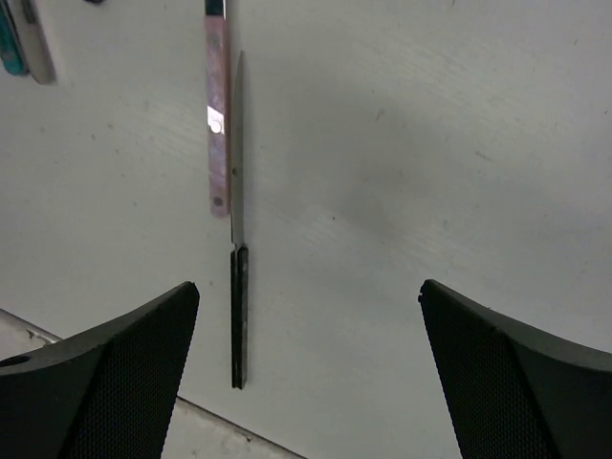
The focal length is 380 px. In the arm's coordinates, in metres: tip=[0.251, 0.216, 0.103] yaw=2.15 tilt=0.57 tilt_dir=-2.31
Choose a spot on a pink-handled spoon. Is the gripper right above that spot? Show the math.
Pink-handled spoon: at (216, 115)
Spot straight below the gripper: (336, 216)
Offset right in the image ≈ -0.071 m
Offset up in the image ≈ 0.062 m
Image right, in the arm's axes = (cos(yaw), sin(yaw)) = (cos(2.15), sin(2.15)) = (-0.547, 0.837)
Image up, in the arm's axes = (-sin(yaw), cos(yaw)) = (-0.837, -0.547)
Move = offset right * image right + offset up * image up = -0.071 * (-0.547, 0.837) + 0.062 * (-0.837, -0.547) = (-0.013, -0.093) m
Target = tip + move = (0.251, 0.216) + (-0.013, -0.093) = (0.238, 0.123) m
Distance to move = sqrt((-0.013)^2 + (-0.093)^2) = 0.094 m
Lined up (within 0.02 m)? 0.094 >= 0.02, so no
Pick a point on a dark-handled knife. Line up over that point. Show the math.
Dark-handled knife: at (238, 325)
Spot straight below the gripper: (336, 216)
Offset right in the image ≈ -0.068 m
Offset up in the image ≈ -0.082 m
Image right, in the arm's axes = (cos(yaw), sin(yaw)) = (cos(2.15), sin(2.15)) = (-0.547, 0.837)
Image up, in the arm's axes = (-sin(yaw), cos(yaw)) = (-0.837, -0.547)
Move = offset right * image right + offset up * image up = -0.068 * (-0.547, 0.837) + (-0.082) * (-0.837, -0.547) = (0.106, -0.012) m
Target = tip + move = (0.251, 0.216) + (0.106, -0.012) = (0.357, 0.204) m
Distance to move = sqrt(0.106^2 + (-0.012)^2) = 0.107 m
Lined up before the move (within 0.02 m)? 0.107 >= 0.02, so no
